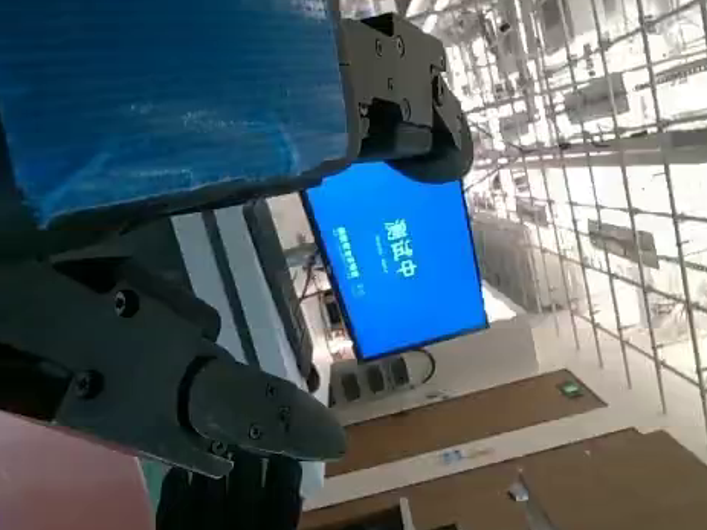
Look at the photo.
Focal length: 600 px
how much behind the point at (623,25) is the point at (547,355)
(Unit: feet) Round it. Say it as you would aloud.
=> four feet
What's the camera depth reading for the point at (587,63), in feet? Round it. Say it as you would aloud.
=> fourteen feet
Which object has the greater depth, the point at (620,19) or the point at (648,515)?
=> the point at (620,19)
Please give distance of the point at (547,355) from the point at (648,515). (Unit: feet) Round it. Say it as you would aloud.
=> seven feet
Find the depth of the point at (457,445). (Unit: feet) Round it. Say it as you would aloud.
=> thirteen feet
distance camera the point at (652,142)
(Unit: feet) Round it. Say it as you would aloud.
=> twelve feet
